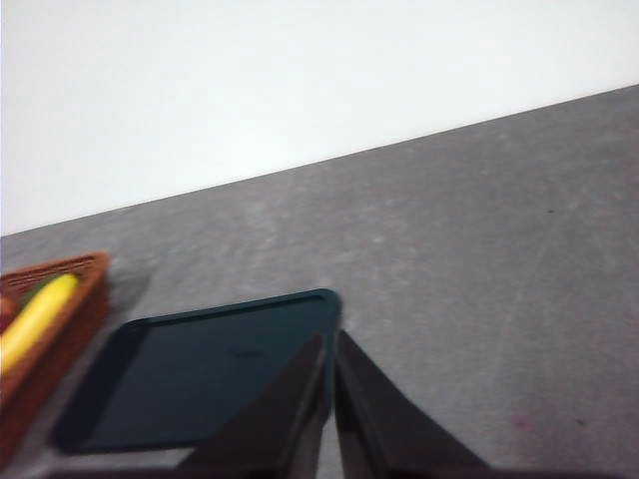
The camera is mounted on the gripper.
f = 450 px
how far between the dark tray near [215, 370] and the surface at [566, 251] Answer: about 344 mm
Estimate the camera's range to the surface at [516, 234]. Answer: about 460 mm
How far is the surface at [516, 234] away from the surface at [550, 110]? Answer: about 314 mm
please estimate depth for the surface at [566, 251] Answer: about 419 mm
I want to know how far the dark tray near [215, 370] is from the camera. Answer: about 421 mm
